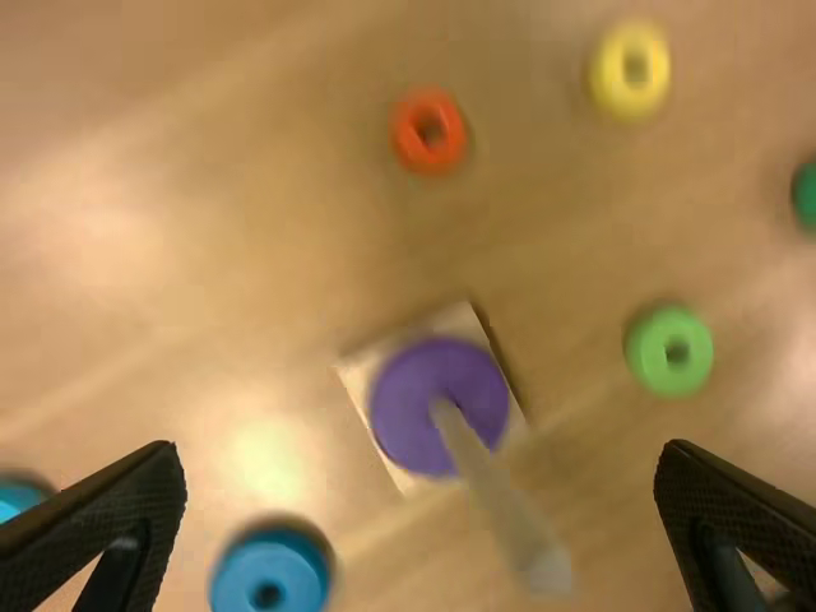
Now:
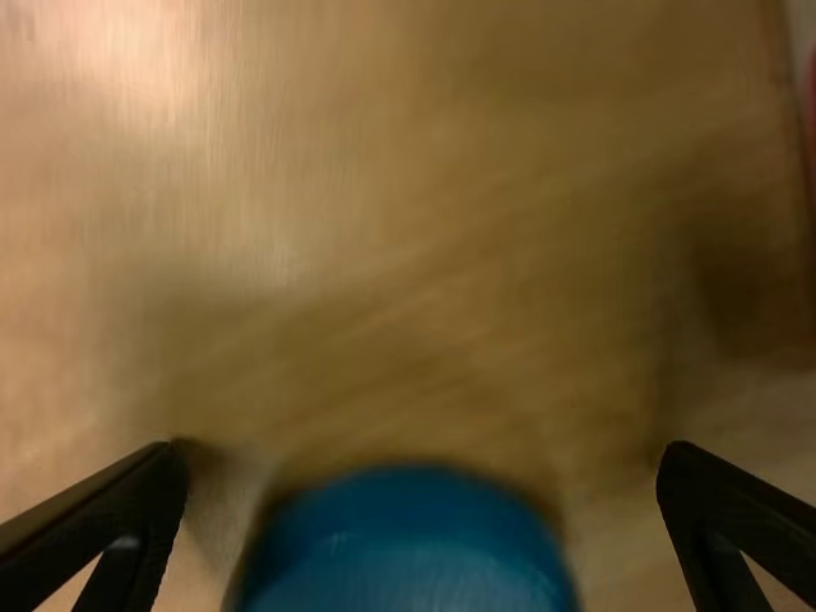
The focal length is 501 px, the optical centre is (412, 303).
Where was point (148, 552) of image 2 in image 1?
on the gripper
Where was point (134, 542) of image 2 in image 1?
on the gripper
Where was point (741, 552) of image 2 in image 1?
on the gripper
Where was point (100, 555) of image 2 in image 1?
on the gripper
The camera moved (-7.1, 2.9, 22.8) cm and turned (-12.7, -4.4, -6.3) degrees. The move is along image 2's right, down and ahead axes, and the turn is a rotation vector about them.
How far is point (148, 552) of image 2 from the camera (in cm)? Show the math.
Match in image 1: it moves with the camera, so can't triangulate
Estimated depth ≈ 7.0 cm
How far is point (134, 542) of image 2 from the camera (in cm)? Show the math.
Match in image 1: it moves with the camera, so can't triangulate
Estimated depth ≈ 6.8 cm
